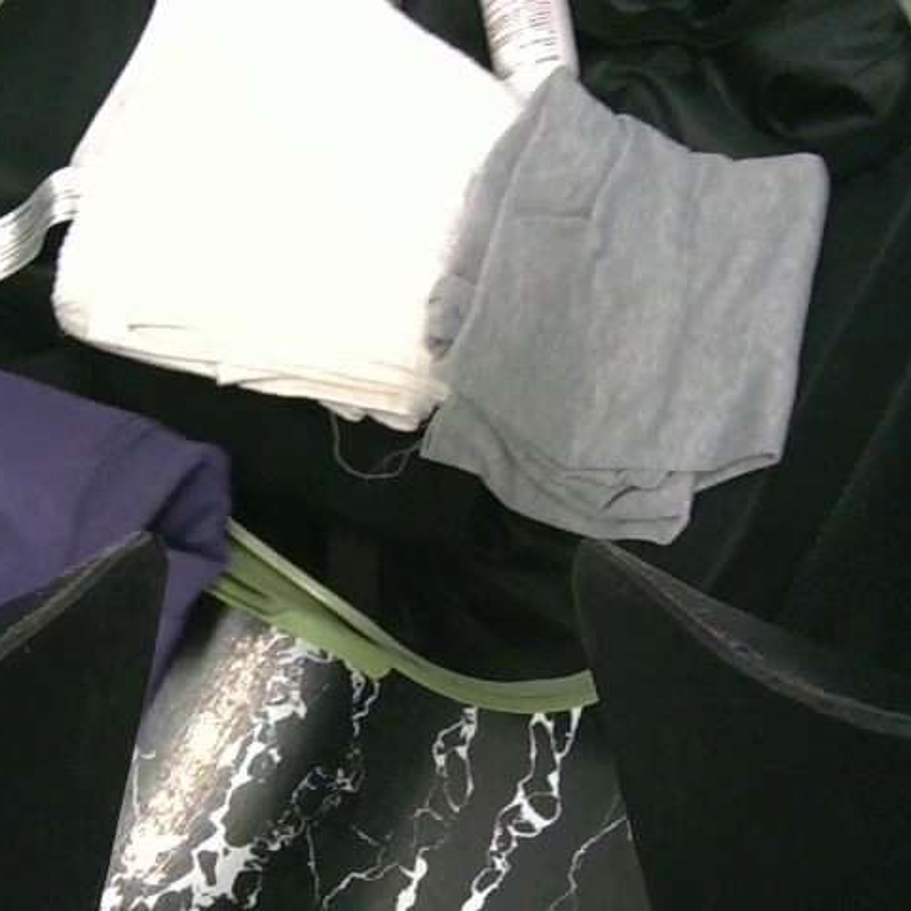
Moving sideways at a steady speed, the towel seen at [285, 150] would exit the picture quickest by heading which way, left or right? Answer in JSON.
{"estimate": "left"}
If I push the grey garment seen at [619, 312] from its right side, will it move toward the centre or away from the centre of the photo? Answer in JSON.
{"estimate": "toward the centre"}
